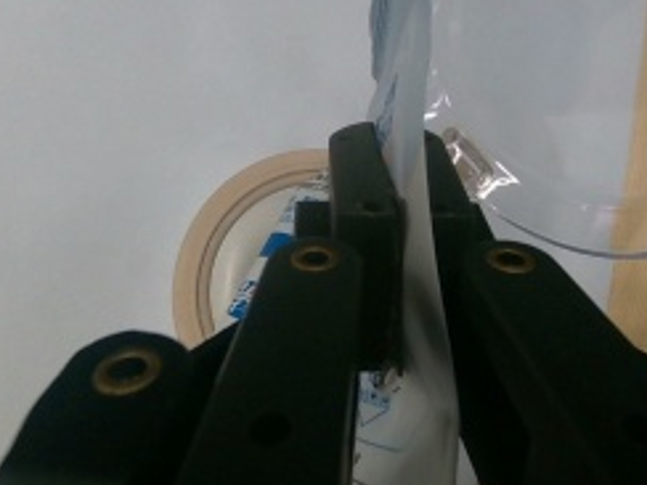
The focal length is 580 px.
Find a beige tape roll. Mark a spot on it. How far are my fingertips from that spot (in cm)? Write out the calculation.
Where the fingertips would meet: pixel (393, 196), depth ~ 11.2 cm
Beige tape roll: pixel (274, 176), depth ~ 16.0 cm
Ahead = object depth - fingertip depth = 16.0 - 11.2 = 4.8 cm
Right of the fingertips ~ -2.9 cm
Down from the fingertips ~ -0.5 cm
Distance = sqrt(ahead**2 + right**2 + down**2) = sqrt(4.8**2 + (-2.9)**2 + (-0.5)**2) = 5.6 cm
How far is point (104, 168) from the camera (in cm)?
24.4
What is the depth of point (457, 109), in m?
0.147
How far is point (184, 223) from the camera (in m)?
0.245
